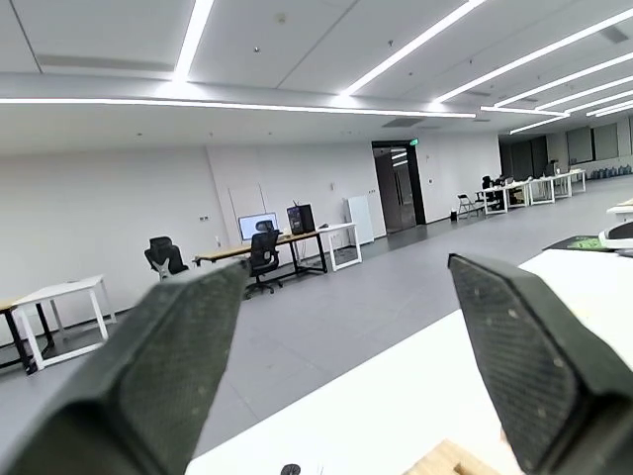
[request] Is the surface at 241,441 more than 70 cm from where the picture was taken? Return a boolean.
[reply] false
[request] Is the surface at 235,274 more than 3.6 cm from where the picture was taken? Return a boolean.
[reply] true
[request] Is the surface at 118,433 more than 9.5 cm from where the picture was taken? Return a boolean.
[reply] false
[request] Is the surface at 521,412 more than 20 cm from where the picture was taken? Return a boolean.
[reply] false
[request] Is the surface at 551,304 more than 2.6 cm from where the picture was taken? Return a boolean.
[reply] true
